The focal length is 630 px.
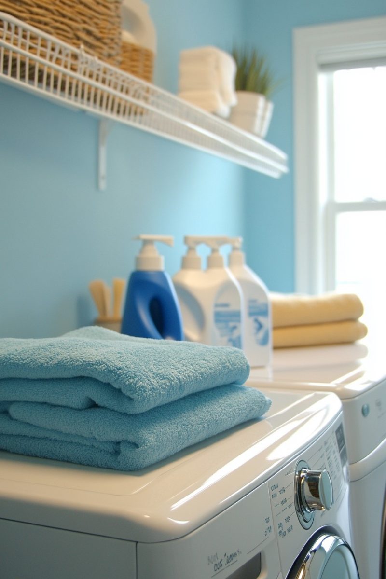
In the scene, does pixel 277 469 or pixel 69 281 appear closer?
pixel 277 469

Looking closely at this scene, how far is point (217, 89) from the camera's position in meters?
1.62

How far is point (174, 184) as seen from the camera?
185cm

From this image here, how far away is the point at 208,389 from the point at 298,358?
71 centimetres

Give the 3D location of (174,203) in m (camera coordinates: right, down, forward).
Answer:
(-0.05, -0.25, 1.85)

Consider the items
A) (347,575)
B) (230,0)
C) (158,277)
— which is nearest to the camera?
(347,575)

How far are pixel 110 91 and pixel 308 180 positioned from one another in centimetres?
149

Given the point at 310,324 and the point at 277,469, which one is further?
the point at 310,324

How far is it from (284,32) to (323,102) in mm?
311

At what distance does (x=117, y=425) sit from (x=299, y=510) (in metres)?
0.25

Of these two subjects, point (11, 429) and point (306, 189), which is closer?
point (11, 429)

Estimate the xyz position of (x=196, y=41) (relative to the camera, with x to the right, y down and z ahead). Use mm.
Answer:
(10, -789, 2004)

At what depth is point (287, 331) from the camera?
1.62m

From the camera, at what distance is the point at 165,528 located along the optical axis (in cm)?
53

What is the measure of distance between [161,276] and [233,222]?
1211 mm

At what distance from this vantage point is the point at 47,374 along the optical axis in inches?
26.9

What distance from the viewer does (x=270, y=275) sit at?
250cm

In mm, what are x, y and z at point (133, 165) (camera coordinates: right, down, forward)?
(-151, -317, 1608)

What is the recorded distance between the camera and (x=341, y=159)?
8.50 feet

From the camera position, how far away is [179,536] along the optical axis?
20.9 inches

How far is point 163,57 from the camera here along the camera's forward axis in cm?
178

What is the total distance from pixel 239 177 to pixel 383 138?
65 cm

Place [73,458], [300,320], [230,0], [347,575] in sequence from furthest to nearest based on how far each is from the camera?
[230,0] → [300,320] → [347,575] → [73,458]
